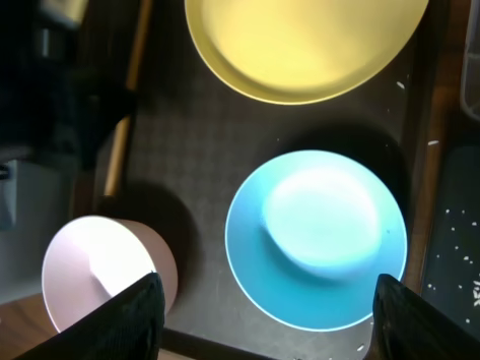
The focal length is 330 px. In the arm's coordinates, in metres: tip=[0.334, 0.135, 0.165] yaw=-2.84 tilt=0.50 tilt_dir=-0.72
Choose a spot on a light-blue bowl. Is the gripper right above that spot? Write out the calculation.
Light-blue bowl: pixel (316, 303)
Where the gripper would land: (325, 226)
Offset right in the image ~ -0.005 m
Offset up in the image ~ -0.055 m
Image right, in the arm's axes = (cos(yaw), sin(yaw)) = (cos(-2.84), sin(-2.84)) = (-0.955, -0.297)
Image up, in the arm's axes = (-sin(yaw), cos(yaw)) = (0.297, -0.955)
Move = offset right * image right + offset up * image up = -0.005 * (-0.955, -0.297) + (-0.055) * (0.297, -0.955) = (-0.012, 0.054) m
Target = tip + move = (0.334, 0.135) + (-0.012, 0.054) = (0.322, 0.189) m
Distance to move = sqrt((-0.012)**2 + 0.054**2) = 0.055 m
Lined up (within 0.02 m)? 0.055 >= 0.02, so no
